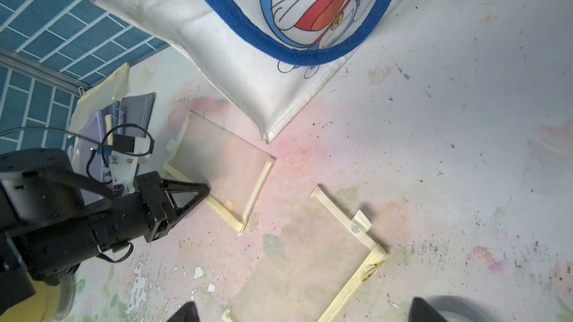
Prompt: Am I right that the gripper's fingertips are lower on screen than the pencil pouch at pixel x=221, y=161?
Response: Yes.

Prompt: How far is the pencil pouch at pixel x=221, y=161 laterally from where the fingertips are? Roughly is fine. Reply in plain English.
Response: Relative to the jaws, the side-to-side position of the pencil pouch at pixel x=221, y=161 is 13 cm left.

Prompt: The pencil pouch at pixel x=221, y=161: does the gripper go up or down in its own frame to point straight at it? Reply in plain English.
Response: To aim directly at the pencil pouch at pixel x=221, y=161, the end effector must shift, in its own frame, down.

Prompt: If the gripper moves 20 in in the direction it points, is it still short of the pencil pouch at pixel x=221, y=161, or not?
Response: No

